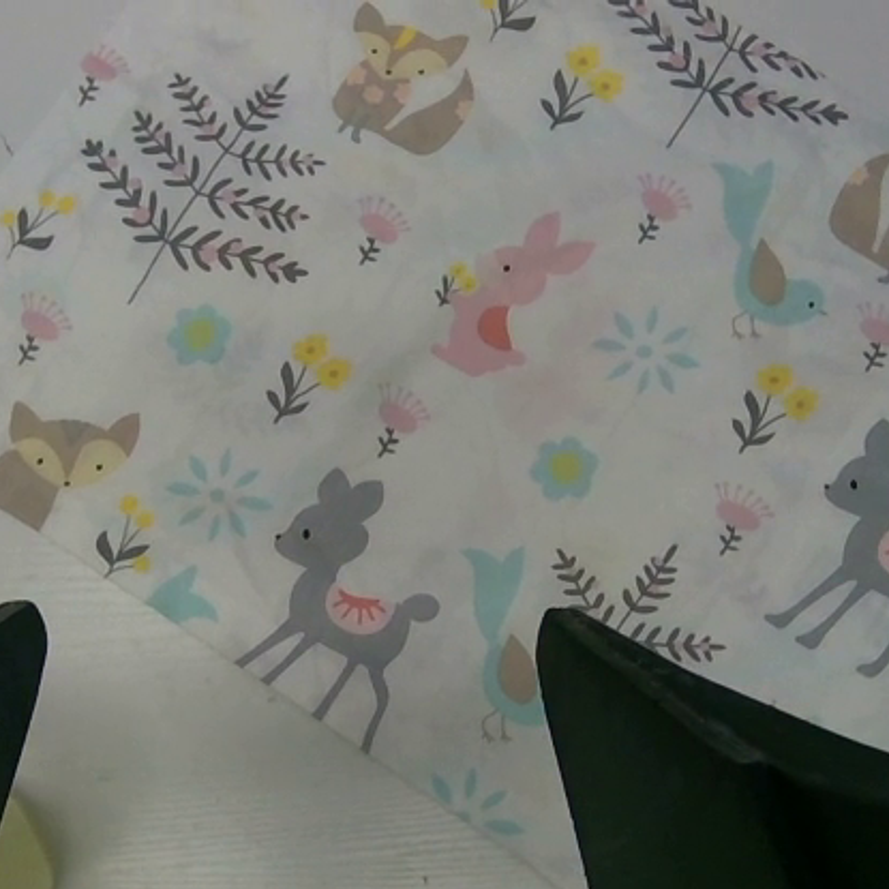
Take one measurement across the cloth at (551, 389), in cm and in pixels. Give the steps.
Actual size: about 34.5 cm
Endpoints: (328, 722), (780, 48)
Apparent size = sqrt((780 - 328)^2 + (722 - 48)^2) = 812 px
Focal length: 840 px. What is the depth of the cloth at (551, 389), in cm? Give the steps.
Distance = focal length * actual size / apparent size = 840 * 34.5 / 812 = 35.7 cm
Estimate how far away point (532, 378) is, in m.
0.340
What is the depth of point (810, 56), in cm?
35.6
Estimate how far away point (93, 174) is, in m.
0.356
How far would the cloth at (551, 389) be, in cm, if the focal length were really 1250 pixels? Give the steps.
Distance = focal length * actual size / apparent size = 1250 * 34.5 / 812 = 53.1 cm
